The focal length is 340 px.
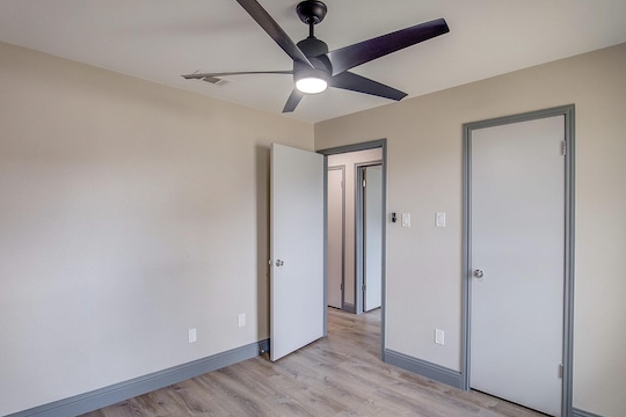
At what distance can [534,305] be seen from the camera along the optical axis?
2.42 metres

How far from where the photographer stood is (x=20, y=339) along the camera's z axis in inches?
83.3

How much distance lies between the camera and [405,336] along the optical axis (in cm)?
310

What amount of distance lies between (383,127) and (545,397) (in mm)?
2467

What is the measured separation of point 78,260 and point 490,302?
9.85ft

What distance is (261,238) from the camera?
11.3 ft

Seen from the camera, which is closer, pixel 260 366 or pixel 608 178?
pixel 608 178

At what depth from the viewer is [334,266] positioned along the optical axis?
5042 millimetres

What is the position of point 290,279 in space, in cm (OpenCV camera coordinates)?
(-22, 71, 339)

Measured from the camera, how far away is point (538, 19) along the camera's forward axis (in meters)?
1.87

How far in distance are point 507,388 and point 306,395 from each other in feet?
4.93

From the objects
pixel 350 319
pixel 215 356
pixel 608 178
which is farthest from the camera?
pixel 350 319

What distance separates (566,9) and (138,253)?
3065 millimetres

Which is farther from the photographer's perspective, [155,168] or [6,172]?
[155,168]

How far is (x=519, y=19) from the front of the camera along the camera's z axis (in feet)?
6.11

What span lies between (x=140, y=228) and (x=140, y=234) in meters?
0.04

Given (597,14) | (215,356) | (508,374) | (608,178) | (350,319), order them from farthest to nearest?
(350,319) > (215,356) > (508,374) > (608,178) > (597,14)

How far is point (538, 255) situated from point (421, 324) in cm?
110

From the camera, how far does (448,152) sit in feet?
9.39

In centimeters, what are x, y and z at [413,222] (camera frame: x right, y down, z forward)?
(89, 13, 305)

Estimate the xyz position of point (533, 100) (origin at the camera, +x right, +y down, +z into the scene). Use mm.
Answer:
(1551, -759, 2441)

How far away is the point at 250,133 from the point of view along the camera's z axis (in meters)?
3.36

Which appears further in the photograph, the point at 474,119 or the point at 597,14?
the point at 474,119
